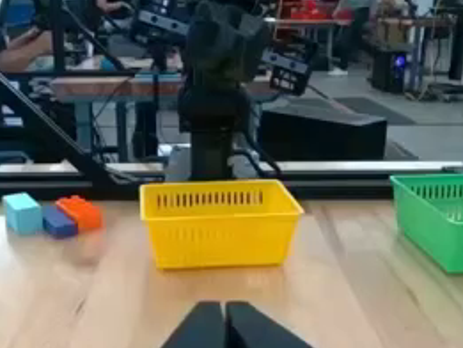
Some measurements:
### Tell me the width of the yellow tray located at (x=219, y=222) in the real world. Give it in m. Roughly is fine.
0.14 m.

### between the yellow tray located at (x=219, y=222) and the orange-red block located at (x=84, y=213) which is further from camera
The orange-red block.

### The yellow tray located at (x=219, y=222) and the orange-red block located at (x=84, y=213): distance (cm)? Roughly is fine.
20 cm.

